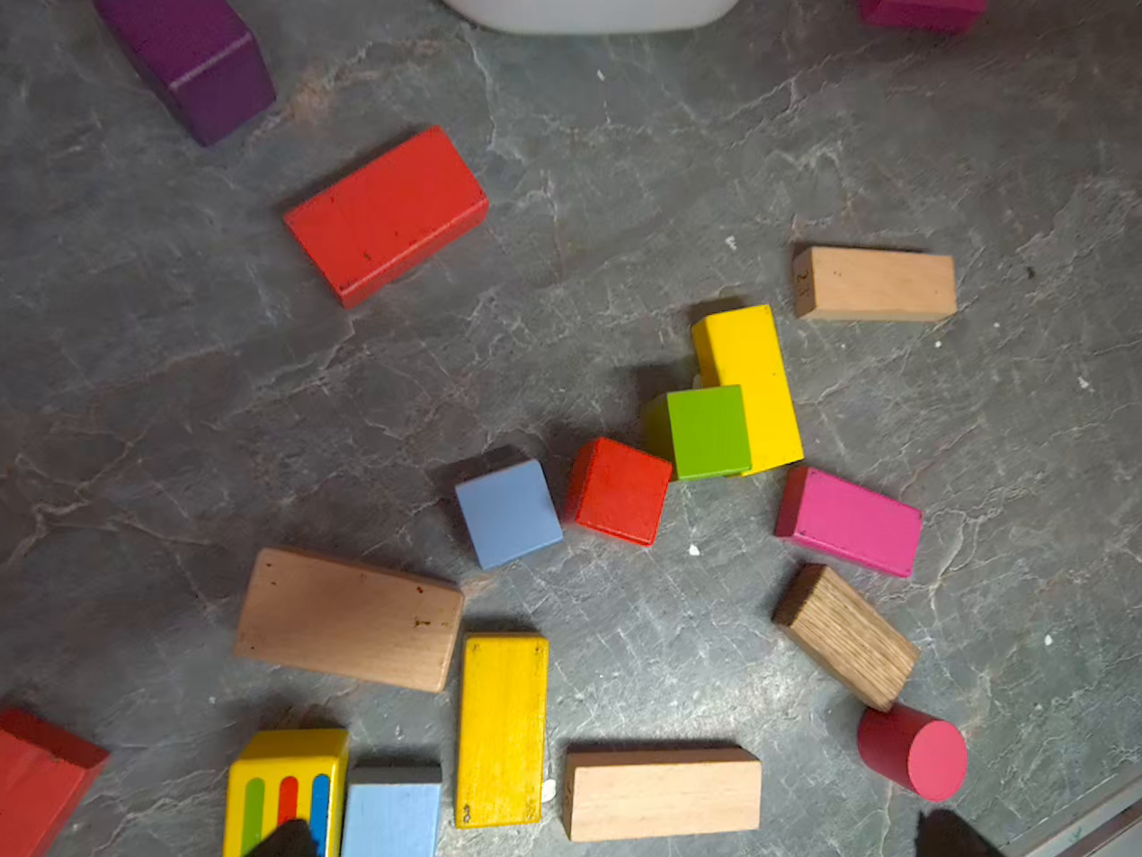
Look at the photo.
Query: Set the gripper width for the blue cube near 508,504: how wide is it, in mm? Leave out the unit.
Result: 30
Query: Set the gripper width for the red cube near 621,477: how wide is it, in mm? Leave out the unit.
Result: 33
